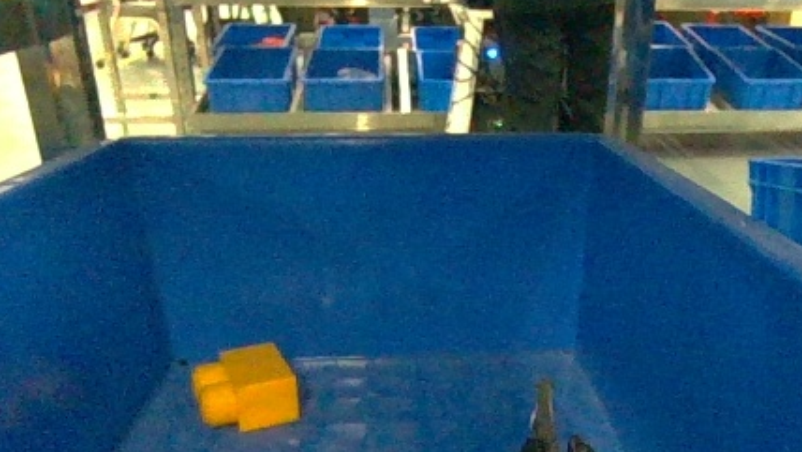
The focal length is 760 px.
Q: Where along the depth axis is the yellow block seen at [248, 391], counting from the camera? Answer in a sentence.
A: Relative to the camera, the yellow block seen at [248, 391] sits at a depth of 480 millimetres.
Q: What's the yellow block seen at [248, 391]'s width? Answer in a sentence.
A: A grasp on the yellow block seen at [248, 391] requires a jaw opening of about 63 millimetres.
